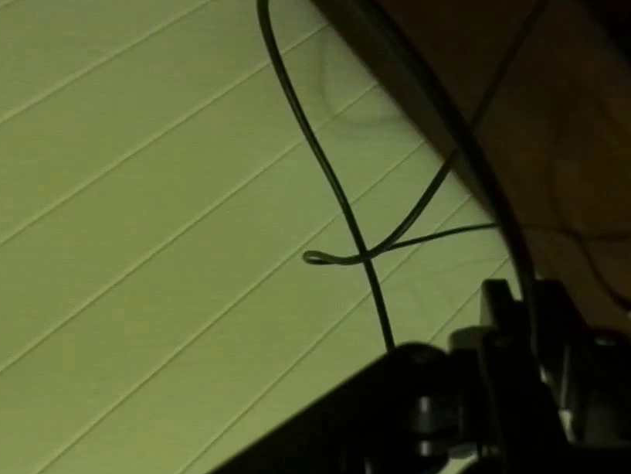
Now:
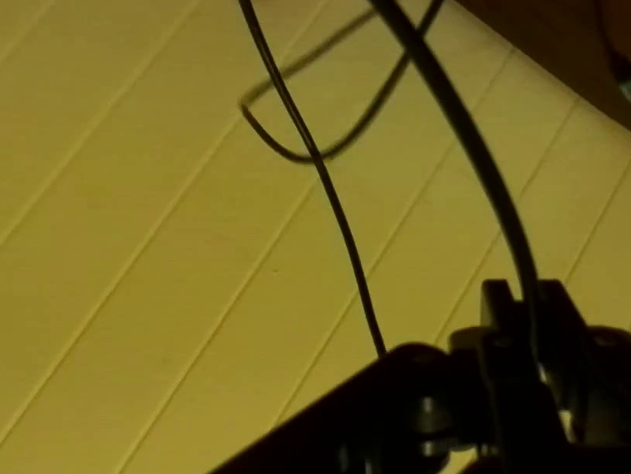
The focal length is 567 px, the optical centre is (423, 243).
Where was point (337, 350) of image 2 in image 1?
[249, 421]
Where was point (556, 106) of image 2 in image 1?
[492, 255]
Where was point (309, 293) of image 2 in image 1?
[239, 364]
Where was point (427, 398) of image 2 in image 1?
on the gripper
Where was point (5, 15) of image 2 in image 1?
[54, 67]
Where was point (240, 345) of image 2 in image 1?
[164, 396]
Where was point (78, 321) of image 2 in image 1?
[26, 340]
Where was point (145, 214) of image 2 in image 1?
[118, 261]
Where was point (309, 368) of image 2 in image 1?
[219, 431]
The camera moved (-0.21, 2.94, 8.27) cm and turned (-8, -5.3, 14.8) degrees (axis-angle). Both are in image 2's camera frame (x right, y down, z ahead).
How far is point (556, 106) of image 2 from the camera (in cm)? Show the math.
In image 1: (492, 255)
Lens distortion: small
Corrected for the turn = (492, 255) rotated by (8, 5.3, -14.8) degrees = (537, 150)
Disparity in y = 150 - 106 = 44 px
Pixels from centre = 150 - 243 = -93 px
Depth = (focal length · move down - pixels from centre · move ahead) / disparity = (567 · 2.94 - (-93) · 8.27) / 44 = (1666.98 - (-769.11)) / 44 = 2436.09 / 44 = 55.4 cm
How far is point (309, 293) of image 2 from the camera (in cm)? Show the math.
In image 1: (239, 364)
Lens distortion: small
Corrected for the turn = (239, 364) rotated by (8, 5.3, -14.8) degrees = (324, 316)
Disparity in y = 316 - 293 = 23 px
Pixels from centre = 316 - 243 = 73 px
Depth = (focal length · move down - pixels from centre · move ahead) / disparity = (567 · 2.94 - 73 · 8.27) / 23 = (1666.98 - 603.71) / 23 = 1063.27 / 23 = 46.2 cm
